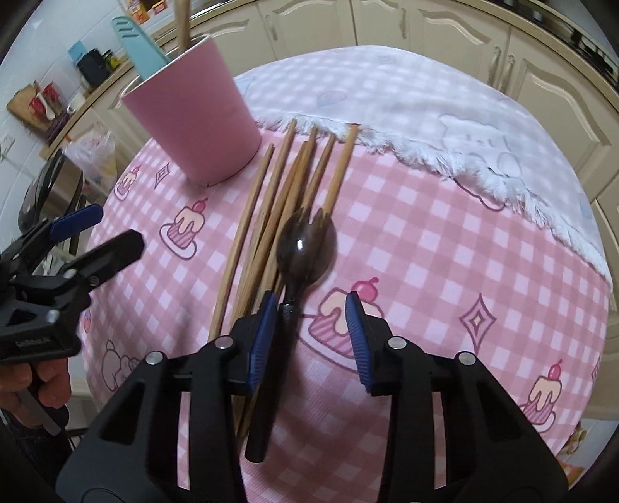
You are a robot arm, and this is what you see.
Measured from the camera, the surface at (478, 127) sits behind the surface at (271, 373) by 1.6 in.
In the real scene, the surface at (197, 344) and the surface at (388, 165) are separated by 7.2 in, point to point.
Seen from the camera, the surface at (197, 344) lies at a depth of 5.3 in.
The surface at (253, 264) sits 5.6 in from the camera.
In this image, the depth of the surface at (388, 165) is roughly 6.4 in.
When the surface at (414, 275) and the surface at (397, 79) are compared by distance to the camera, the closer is the surface at (414, 275).
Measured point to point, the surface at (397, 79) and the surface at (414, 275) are 8.2 in apart.
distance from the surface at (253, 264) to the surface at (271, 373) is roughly 2.6 in
